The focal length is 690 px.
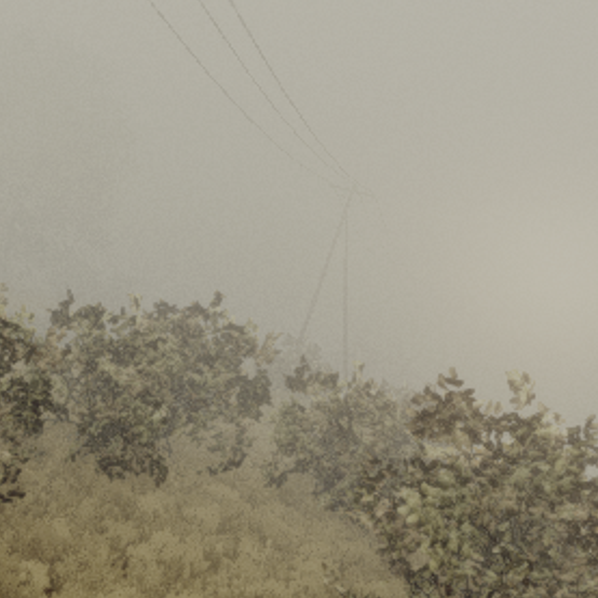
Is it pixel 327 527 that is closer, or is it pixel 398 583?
pixel 398 583

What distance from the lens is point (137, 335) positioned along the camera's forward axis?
12.3 metres

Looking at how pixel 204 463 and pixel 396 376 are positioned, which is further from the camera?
pixel 396 376

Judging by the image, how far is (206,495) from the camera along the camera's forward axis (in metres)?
12.8

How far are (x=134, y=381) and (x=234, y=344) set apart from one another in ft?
9.50

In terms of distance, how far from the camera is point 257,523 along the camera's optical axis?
40.7 feet

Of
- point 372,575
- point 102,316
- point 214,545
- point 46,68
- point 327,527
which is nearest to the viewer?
point 214,545

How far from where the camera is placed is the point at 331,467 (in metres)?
13.5

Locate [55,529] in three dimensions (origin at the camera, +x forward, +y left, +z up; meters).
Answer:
(8.36, 3.07, -2.90)

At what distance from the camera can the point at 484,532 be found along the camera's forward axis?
9.47m

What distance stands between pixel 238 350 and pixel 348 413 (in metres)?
2.43

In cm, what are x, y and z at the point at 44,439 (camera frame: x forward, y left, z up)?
(1247, 480, -264)

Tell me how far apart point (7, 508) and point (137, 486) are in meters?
2.07

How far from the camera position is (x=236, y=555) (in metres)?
10.6

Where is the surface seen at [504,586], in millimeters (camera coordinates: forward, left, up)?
(8227, -2298, -3305)

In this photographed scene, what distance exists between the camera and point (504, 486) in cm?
859

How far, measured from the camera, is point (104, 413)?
11.2 meters

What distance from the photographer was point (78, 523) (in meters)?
9.31

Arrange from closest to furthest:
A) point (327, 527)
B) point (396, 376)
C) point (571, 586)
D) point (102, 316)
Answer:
point (571, 586) → point (102, 316) → point (327, 527) → point (396, 376)

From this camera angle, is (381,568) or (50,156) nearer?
(381,568)
